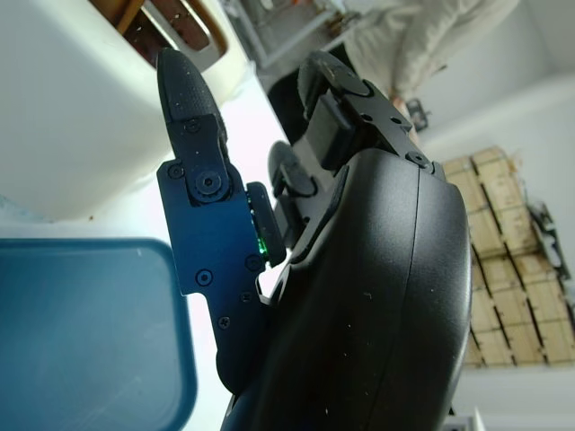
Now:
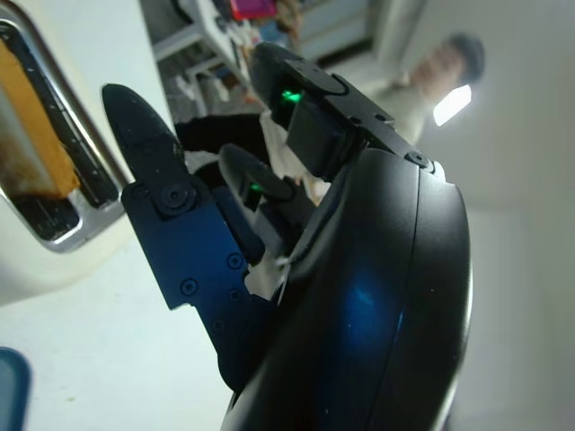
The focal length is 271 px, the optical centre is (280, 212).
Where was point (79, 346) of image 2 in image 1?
hidden
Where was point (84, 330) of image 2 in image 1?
hidden
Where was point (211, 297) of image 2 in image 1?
on the gripper
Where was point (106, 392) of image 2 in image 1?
hidden
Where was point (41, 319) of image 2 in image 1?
hidden
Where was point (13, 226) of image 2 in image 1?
[116, 43]
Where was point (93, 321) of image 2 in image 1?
hidden
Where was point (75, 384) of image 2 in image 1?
hidden
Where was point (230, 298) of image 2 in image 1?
on the gripper
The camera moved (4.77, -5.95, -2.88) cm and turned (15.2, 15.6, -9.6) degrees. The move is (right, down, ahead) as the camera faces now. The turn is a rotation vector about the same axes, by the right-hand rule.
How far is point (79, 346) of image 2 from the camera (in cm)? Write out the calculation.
In image 1: hidden, so can't triangulate
Depth: about 30.1 cm
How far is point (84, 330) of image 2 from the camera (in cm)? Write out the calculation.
In image 1: hidden, so can't triangulate
Depth: about 31.0 cm
